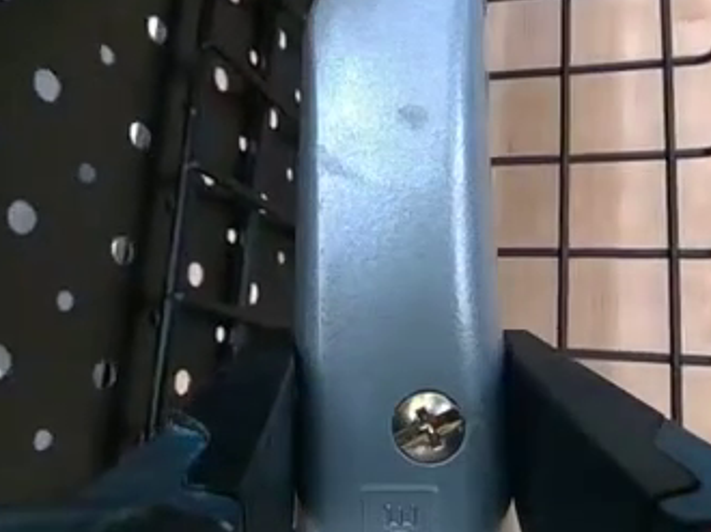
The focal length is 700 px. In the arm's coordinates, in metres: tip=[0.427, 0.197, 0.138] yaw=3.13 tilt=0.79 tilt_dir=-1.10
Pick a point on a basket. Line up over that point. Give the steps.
Basket: at (688, 171)
Going straight down, the gripper lands at: (412, 363)
Offset right in the image ≈ 0.049 m
Offset up in the image ≈ 0.079 m
Image right, in the arm's axes = (cos(yaw), sin(yaw)) = (cos(3.13), sin(3.13)) = (-1.000, 0.012)
Image up, in the arm's axes = (-sin(yaw), cos(yaw)) = (-0.012, -1.000)
Move = offset right × image right + offset up × image up = 0.049 × (-1.000, 0.012) + 0.079 × (-0.012, -1.000) = (-0.050, -0.078) m
Target = tip + move = (0.427, 0.197) + (-0.050, -0.078) = (0.377, 0.119) m
Length of the move = √((-0.050)² + (-0.078)²) = 0.093 m
Already lined up (within 0.02 m)? 0.093 ≥ 0.02, so no
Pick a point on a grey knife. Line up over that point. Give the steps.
Grey knife: at (382, 257)
Going straight down, the gripper lands at: (412, 363)
Offset right in the image ≈ 0.009 m, ignoring height (the point only appears left of the landing spot because of the viewpoint)
Offset up in the image ≈ 0.006 m
Image right, in the arm's axes = (cos(yaw), sin(yaw)) = (cos(3.13), sin(3.13)) = (-1.000, 0.012)
Image up, in the arm's axes = (-sin(yaw), cos(yaw)) = (-0.012, -1.000)
Move = offset right × image right + offset up × image up = 0.009 × (-1.000, 0.012) + 0.006 × (-0.012, -1.000) = (-0.009, -0.006) m
Target = tip + move = (0.427, 0.197) + (-0.009, -0.006) = (0.418, 0.191) m
Length of the move = √((-0.009)² + (-0.006)²) = 0.011 m
Already lined up (within 0.02 m)? 0.011 < 0.02, so yes
